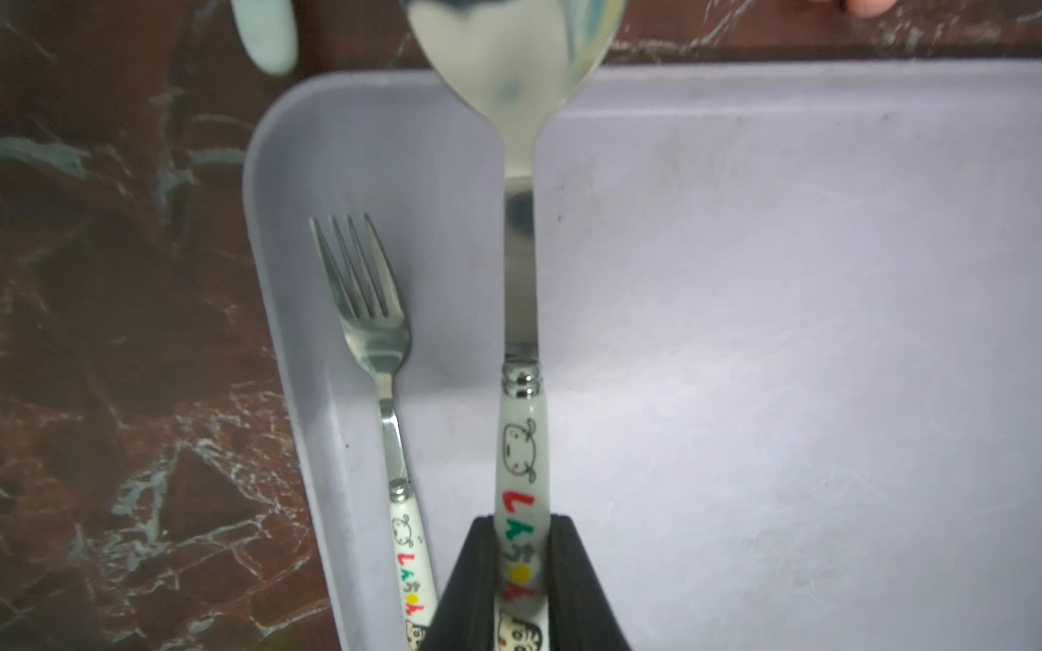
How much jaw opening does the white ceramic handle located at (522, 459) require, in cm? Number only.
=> 1.2
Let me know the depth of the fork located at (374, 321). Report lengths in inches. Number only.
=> 5.0
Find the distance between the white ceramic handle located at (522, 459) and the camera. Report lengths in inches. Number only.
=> 3.0
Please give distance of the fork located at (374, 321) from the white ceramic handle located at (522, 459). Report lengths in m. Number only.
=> 0.077
